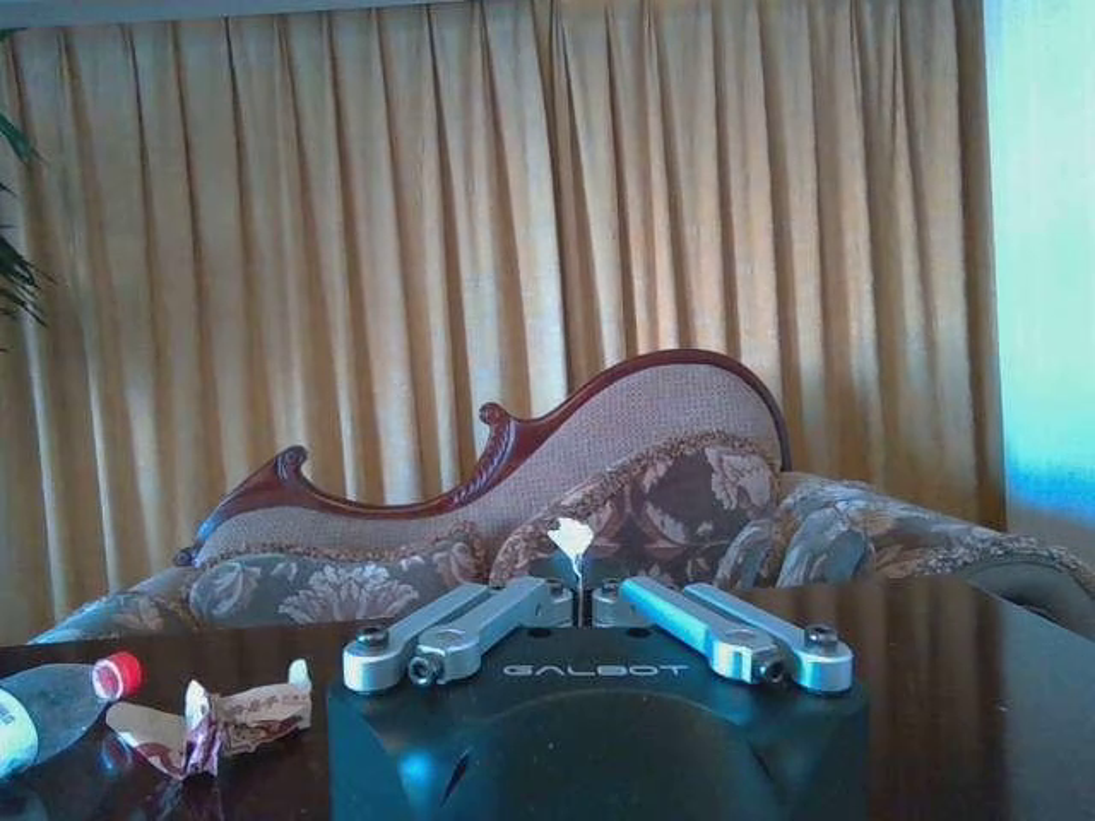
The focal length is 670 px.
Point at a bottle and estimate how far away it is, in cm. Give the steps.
Pixel: (52, 700)
Endpoints: (51, 664), (76, 740)
Size in pixels = √((76 - 51)² + (740 - 664)²) = 80 px
Real size ≈ 5.5 cm
Distance from the camera = focal length × real size / size in pixels = 670 × 5.5 / 80 = 46.1 cm
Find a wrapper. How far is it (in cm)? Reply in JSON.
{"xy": [231, 714], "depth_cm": 45.2}
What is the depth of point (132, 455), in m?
2.361
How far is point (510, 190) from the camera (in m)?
2.341
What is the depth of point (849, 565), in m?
0.987
